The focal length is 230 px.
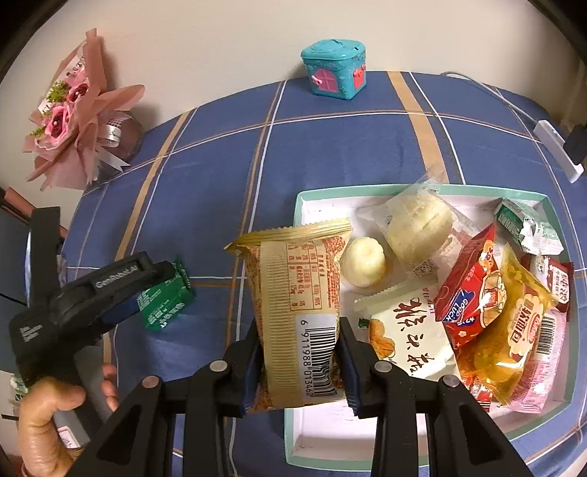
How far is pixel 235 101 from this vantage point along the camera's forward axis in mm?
382

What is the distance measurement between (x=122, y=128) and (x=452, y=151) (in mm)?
544

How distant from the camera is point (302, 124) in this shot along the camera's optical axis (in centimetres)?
29.2

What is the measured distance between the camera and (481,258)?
0.325ft

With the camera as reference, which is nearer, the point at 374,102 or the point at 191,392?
the point at 191,392

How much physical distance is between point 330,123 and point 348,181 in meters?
0.106

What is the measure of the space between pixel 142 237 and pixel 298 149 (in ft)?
0.817

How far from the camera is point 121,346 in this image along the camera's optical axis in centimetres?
22.3

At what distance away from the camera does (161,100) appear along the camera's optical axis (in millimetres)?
400

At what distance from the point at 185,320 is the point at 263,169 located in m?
0.193

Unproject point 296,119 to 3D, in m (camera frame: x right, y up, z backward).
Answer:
(0.004, 0.169, -0.301)

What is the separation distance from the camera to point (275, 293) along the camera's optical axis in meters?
0.089

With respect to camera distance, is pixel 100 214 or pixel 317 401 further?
pixel 100 214

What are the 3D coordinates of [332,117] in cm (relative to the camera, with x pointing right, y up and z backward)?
(5.3, 16.7, -28.5)

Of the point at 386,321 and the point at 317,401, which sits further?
the point at 386,321

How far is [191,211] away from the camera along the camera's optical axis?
0.277 m

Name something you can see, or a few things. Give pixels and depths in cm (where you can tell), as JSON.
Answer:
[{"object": "teal house-shaped box", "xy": [333, 67], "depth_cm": 25.3}, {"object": "white tray", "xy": [331, 429], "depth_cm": 13.8}, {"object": "tan snack packet", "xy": [294, 275], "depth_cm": 9.0}, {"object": "pink bouquet", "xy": [74, 120]}, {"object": "white power strip", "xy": [558, 150]}]

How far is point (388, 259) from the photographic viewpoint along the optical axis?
17.1 cm
